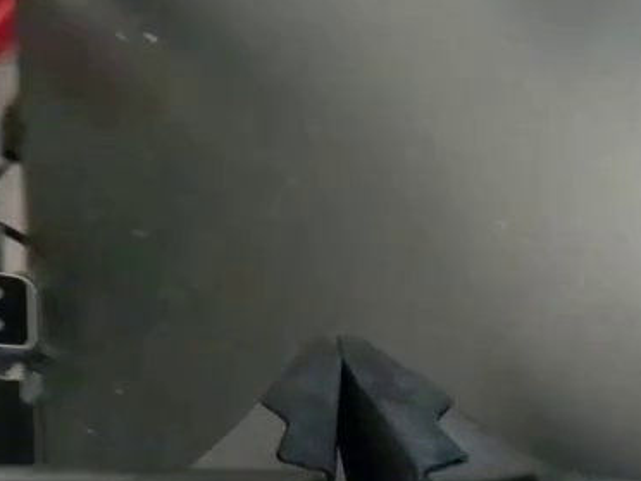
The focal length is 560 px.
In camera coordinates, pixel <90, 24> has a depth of 34.3 centimeters.
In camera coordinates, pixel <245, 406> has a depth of 20.1 centimeters.
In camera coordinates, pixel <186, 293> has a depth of 23.2 centimeters.
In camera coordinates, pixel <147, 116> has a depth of 28.2 centimeters.
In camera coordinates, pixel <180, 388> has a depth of 22.0 centimeters.
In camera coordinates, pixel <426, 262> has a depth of 17.8 centimeters.
